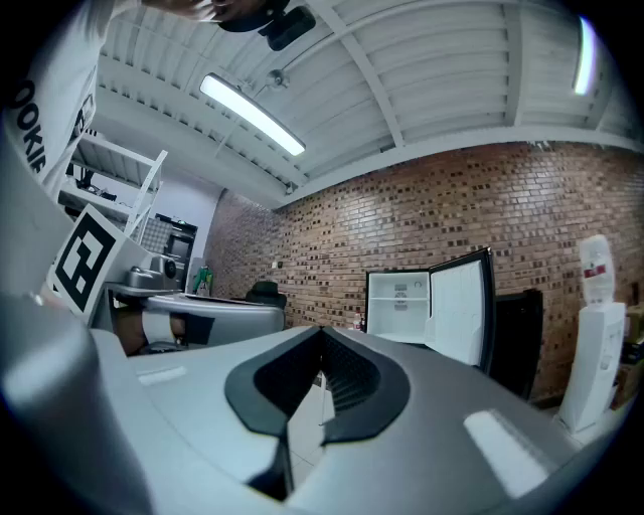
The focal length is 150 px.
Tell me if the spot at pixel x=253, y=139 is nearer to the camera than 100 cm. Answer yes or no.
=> No.
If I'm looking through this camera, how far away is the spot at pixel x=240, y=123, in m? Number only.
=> 1.38
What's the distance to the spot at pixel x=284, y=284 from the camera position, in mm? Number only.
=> 1993
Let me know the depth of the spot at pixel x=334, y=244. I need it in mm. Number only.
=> 1668
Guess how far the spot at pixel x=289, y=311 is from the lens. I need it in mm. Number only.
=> 1820
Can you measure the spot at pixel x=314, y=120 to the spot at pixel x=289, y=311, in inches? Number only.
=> 91
